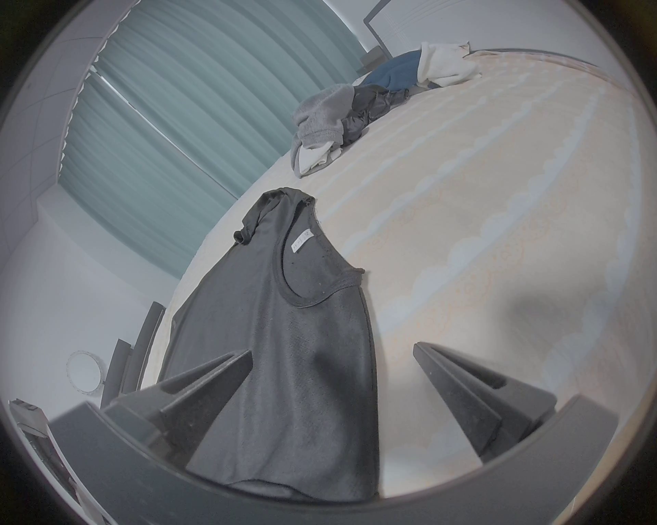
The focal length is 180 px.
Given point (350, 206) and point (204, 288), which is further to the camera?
point (204, 288)

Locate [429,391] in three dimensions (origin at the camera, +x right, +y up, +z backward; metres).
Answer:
(0.048, -0.061, -0.065)

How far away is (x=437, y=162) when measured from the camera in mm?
145

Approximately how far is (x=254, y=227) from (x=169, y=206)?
1.958 meters

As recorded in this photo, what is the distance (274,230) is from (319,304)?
0.182m

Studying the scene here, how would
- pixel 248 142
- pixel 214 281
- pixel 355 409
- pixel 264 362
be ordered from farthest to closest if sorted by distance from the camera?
pixel 248 142 → pixel 214 281 → pixel 264 362 → pixel 355 409

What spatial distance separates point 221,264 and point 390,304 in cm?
42.8

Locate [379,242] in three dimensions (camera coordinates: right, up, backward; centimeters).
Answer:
(4.2, 1.6, -13.9)

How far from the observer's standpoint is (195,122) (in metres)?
1.021

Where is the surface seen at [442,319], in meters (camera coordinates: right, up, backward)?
(0.060, -0.030, -0.080)

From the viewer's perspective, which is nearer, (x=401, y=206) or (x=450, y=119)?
(x=401, y=206)

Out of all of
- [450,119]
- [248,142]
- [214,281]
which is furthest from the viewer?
[248,142]

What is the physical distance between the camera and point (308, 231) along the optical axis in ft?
0.688

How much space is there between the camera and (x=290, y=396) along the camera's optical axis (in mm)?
105

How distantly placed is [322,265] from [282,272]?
58 millimetres

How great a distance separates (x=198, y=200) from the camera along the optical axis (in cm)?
149.6

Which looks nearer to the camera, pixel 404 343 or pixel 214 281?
pixel 404 343

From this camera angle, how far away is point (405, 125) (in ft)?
0.770

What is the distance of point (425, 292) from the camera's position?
0.095 metres

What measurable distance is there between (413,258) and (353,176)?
169 millimetres

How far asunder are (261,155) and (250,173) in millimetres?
194

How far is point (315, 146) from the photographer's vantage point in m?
0.312

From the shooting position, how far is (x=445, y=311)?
0.082 meters
